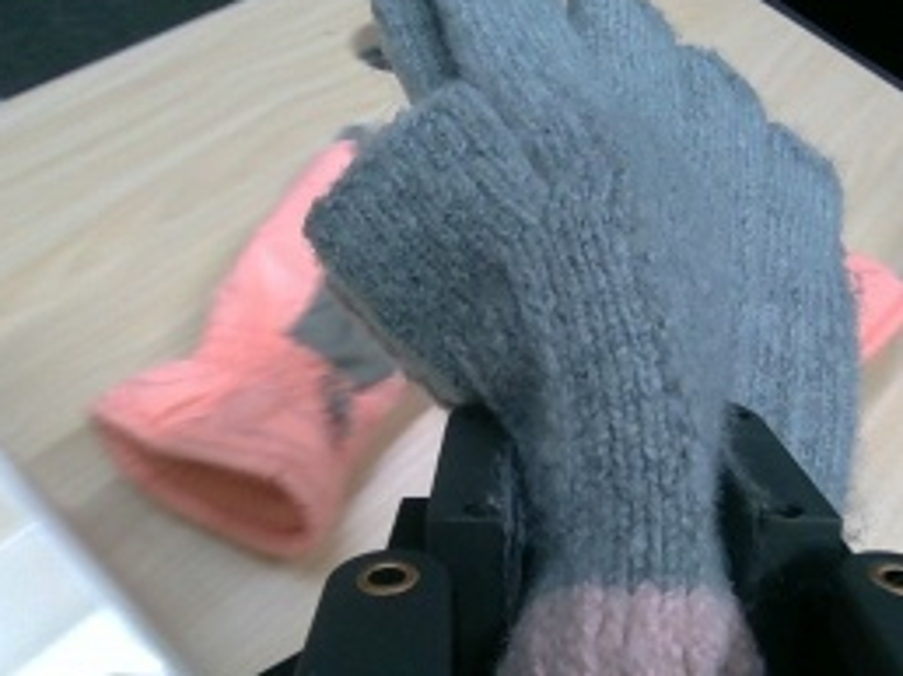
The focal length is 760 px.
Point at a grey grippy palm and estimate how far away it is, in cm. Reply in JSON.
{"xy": [502, 250], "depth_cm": 9.3}
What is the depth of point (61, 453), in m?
0.305
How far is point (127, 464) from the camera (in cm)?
29.3
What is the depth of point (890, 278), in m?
0.374
